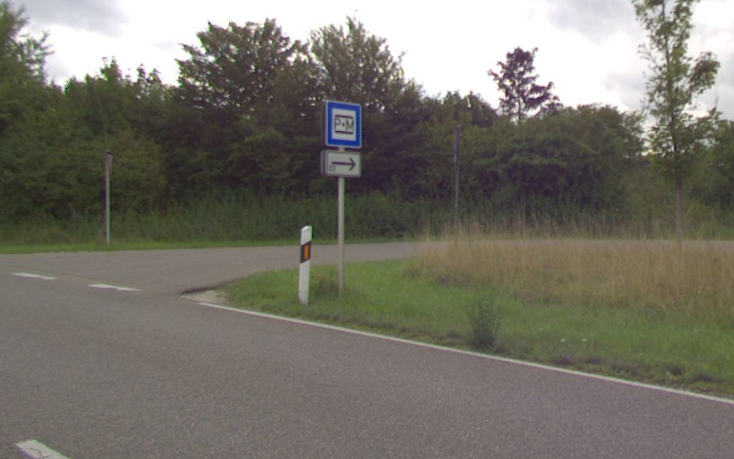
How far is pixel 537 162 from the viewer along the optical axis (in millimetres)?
26808

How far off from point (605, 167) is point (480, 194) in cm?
481

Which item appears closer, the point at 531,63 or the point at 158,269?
the point at 158,269

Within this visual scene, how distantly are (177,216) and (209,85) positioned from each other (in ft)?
17.4

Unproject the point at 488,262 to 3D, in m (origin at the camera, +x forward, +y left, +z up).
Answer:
(11.94, -1.90, -0.51)

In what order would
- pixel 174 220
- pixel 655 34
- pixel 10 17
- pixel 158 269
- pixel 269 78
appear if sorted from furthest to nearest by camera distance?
pixel 10 17 → pixel 269 78 → pixel 174 220 → pixel 158 269 → pixel 655 34

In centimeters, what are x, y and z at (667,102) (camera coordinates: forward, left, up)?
(1377, -563, 230)

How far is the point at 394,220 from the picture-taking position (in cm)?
2799

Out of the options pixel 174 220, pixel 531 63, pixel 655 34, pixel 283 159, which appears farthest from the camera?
pixel 531 63

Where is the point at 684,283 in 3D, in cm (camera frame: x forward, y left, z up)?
(1032, -442, -75)

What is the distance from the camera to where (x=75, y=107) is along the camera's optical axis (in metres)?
31.5

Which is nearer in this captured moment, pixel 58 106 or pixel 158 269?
pixel 158 269

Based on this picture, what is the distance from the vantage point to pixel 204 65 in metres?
31.7

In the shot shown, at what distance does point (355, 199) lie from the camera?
30.4 meters

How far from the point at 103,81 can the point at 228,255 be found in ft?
50.8

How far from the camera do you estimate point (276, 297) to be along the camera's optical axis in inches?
449

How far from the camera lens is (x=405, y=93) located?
2901 centimetres

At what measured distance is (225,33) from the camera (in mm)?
32015

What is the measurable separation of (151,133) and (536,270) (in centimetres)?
2282

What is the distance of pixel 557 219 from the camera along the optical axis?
89.8ft

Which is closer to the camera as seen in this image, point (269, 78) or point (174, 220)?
point (174, 220)

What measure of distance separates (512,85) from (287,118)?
1270cm

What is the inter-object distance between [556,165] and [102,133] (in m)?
16.8
